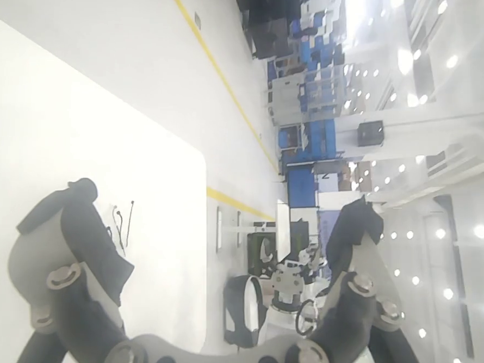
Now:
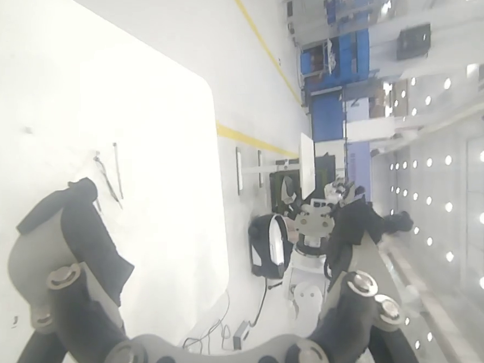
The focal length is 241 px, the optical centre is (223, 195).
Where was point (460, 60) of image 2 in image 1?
[409, 151]
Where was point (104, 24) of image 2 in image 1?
[135, 113]
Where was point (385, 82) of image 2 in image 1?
[350, 162]
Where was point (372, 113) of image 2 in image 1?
[340, 186]
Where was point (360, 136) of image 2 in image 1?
[331, 205]
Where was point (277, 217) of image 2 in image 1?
[253, 279]
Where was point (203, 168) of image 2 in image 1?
[192, 225]
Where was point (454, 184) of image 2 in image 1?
[418, 257]
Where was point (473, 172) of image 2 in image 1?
[433, 248]
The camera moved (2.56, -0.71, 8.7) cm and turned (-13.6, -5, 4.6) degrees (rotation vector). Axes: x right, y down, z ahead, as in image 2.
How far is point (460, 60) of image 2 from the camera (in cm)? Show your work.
In image 1: (409, 151)
Lens distortion: small
Without the rotation = (409, 151) rotated by (13.6, 5, -4.6) degrees = (457, 63)
Parallax in x = 457 - 460 = -3 px, too small to triangulate
Estimated depth ~ 492.4 cm
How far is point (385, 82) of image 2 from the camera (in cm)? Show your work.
In image 1: (350, 162)
Lens distortion: small
Without the rotation = (350, 162) rotated by (13.6, 5, -4.6) degrees = (383, 84)
Parallax in x = 383 - 385 = -2 px, too small to triangulate
Estimated depth ~ 545.0 cm
